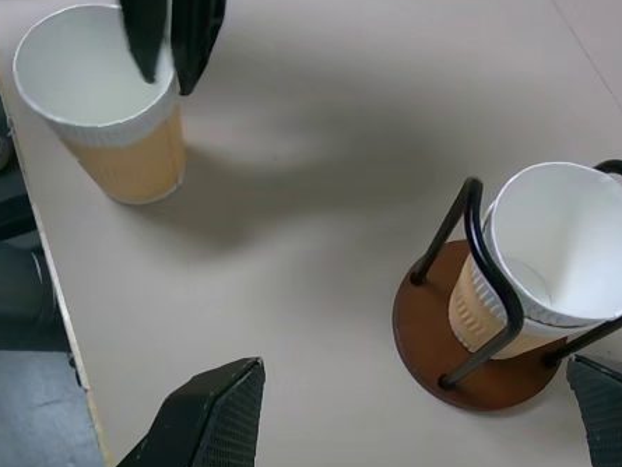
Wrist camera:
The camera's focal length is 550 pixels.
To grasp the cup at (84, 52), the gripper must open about 6.6 cm.
